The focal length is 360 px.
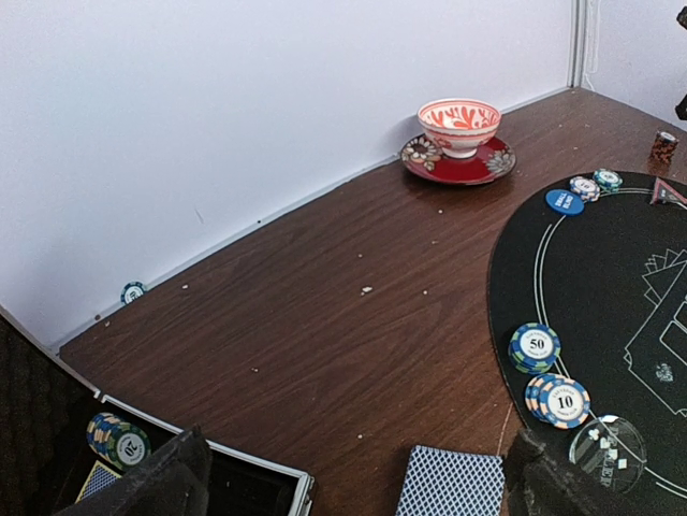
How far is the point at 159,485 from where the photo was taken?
6.5cm

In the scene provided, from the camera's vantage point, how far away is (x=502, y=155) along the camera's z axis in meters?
0.45

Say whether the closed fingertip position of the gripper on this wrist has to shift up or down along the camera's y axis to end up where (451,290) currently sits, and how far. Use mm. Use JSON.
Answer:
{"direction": "up", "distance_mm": 33}

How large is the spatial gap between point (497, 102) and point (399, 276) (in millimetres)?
462

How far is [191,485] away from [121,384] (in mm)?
300

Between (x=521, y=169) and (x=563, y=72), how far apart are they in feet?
1.51

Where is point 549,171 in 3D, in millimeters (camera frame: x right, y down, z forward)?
(270, -134, 435)

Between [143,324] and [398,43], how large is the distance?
48.7cm

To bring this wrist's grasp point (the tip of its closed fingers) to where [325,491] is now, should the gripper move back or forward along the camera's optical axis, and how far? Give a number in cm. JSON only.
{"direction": "forward", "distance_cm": 12.4}

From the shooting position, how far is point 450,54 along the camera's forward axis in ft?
1.59

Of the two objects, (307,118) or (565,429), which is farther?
(307,118)

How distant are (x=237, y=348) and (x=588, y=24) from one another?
0.95m

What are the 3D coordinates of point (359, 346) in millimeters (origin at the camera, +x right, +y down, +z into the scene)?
(6, 65, 299)

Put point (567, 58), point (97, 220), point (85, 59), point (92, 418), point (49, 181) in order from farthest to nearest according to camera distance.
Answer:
point (567, 58)
point (97, 220)
point (49, 181)
point (85, 59)
point (92, 418)

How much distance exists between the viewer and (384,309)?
0.32m

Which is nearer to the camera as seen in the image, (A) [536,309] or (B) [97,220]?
(A) [536,309]

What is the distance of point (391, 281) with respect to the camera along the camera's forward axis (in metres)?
0.34

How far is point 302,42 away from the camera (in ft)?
1.22

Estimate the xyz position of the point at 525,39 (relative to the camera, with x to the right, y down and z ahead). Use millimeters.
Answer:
(334, -443, 548)

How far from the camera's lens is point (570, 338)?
261mm

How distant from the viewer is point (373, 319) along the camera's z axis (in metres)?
0.32

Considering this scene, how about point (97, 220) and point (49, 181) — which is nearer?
point (49, 181)

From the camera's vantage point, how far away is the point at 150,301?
0.38 m

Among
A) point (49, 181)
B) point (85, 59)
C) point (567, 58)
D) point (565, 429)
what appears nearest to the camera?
point (565, 429)

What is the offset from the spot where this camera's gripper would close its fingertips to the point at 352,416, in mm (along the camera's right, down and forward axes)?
(-1, 58, 163)

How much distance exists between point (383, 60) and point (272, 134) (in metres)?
0.19

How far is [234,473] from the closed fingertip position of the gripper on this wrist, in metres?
0.16
